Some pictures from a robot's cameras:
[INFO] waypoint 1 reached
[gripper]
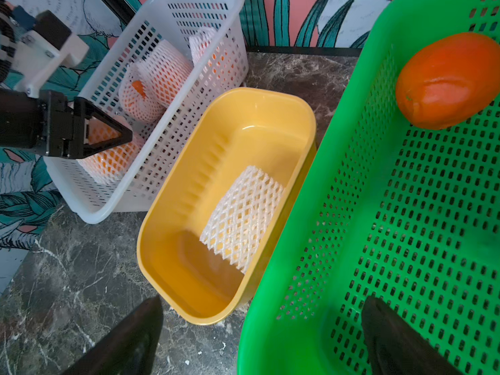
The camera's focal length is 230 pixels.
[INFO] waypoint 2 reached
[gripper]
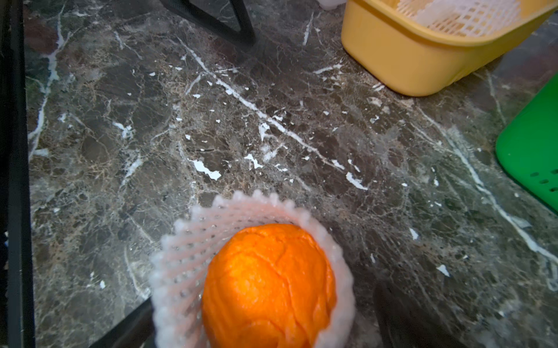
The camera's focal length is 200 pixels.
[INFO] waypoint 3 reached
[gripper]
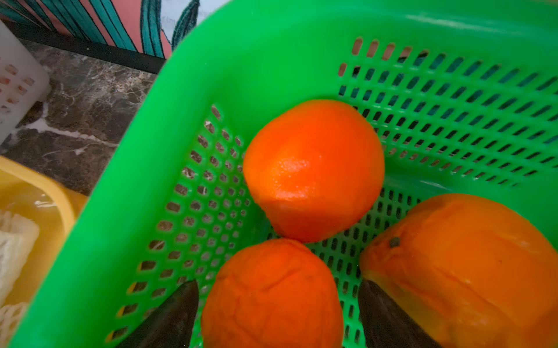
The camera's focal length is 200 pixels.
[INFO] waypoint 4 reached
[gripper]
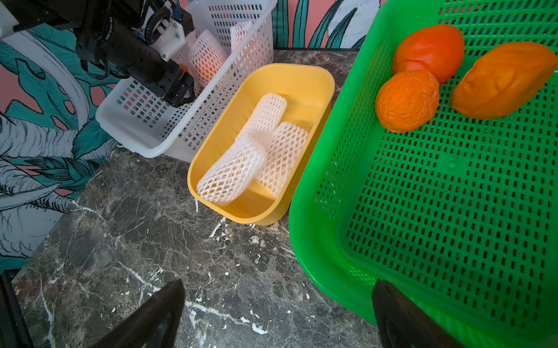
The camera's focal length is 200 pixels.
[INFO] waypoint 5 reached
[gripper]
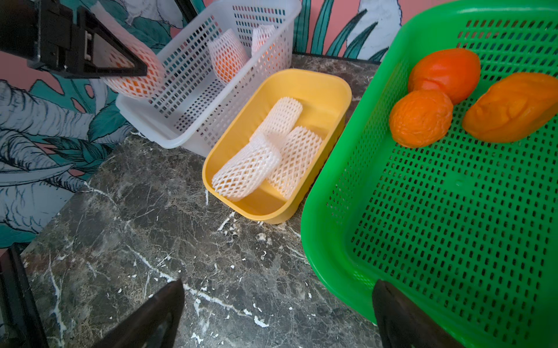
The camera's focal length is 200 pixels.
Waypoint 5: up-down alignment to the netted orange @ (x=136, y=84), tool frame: up: 8 centimetres
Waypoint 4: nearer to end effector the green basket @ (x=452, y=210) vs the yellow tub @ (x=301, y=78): the green basket
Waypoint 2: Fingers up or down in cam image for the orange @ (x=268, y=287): up
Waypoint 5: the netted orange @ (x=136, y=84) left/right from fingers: left: 20 centimetres
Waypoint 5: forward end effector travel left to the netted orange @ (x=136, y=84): 24 centimetres
